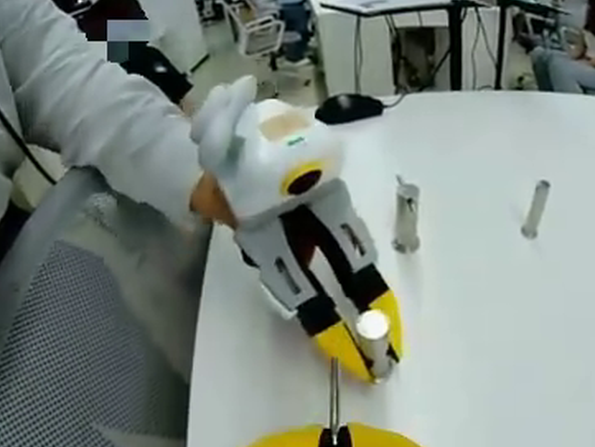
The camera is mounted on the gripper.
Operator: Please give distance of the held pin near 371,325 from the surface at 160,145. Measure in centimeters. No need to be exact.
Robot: 22
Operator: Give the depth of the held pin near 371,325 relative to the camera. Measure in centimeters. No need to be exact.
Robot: 19
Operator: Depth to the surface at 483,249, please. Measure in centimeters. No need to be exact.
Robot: 30
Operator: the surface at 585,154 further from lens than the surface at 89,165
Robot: yes
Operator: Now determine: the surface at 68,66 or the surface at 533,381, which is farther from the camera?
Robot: surface at 68,66
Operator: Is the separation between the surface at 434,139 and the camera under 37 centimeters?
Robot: no
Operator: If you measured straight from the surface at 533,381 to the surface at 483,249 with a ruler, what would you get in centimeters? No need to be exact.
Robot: 14
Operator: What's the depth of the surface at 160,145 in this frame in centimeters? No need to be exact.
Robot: 28
